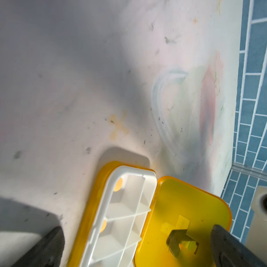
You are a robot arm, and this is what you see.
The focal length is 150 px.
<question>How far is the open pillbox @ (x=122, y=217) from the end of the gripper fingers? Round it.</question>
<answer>That's about 1 in.</answer>
